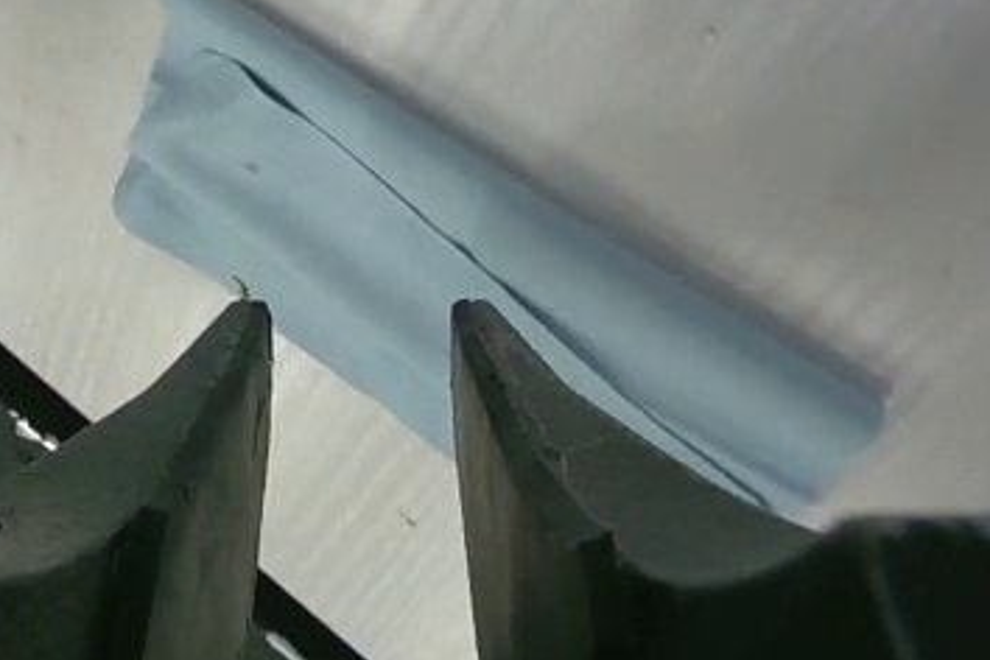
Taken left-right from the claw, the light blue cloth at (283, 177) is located 1.5 cm to the left.
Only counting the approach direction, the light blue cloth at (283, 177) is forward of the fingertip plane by 4.8 cm.
